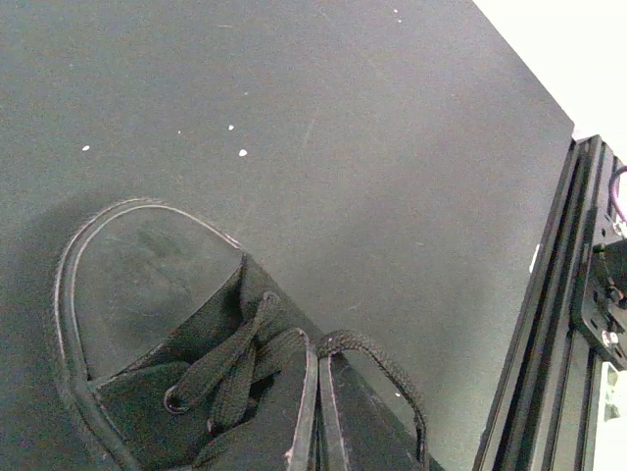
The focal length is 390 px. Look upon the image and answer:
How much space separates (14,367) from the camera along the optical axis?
5.30 inches

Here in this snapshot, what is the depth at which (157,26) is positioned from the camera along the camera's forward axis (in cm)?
22.8

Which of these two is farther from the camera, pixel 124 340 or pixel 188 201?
pixel 188 201

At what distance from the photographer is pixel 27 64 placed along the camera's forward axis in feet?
0.586

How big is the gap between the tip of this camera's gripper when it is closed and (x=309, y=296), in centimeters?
11.4

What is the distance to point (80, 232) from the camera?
0.128 metres

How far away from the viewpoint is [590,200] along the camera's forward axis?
46.4cm

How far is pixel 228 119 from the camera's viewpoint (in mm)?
229

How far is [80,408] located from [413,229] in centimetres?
22.3

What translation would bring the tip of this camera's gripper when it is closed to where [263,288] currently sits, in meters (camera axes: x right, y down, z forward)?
(-0.020, -0.014, 0.050)

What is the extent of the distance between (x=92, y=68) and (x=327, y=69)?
0.550ft

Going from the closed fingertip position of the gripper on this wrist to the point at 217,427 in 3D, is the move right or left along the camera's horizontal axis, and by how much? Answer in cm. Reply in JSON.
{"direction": "left", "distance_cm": 3.2}

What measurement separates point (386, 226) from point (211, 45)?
164 mm

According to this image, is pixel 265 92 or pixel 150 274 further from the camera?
pixel 265 92

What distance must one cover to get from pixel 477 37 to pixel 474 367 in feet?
1.421

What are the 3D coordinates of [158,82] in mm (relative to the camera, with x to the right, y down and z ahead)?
(-87, -87, 213)

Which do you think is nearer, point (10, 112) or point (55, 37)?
point (10, 112)

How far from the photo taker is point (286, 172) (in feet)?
0.774

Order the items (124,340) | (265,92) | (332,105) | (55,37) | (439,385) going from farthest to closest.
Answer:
1. (332,105)
2. (265,92)
3. (439,385)
4. (55,37)
5. (124,340)

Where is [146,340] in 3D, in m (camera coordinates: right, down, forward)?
(-0.054, 0.033, 0.124)

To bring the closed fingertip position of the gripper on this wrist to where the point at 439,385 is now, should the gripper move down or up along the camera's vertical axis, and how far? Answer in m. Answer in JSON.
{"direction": "down", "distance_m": 0.056}

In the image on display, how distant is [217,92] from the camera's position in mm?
232

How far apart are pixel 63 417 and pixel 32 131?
0.121m

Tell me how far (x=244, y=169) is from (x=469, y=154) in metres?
0.239

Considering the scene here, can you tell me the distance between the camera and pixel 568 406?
0.940 ft

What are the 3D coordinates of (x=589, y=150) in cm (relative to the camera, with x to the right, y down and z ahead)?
(40.7, -13.0, 56.2)

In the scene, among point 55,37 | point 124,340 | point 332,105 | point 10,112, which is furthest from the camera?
point 332,105
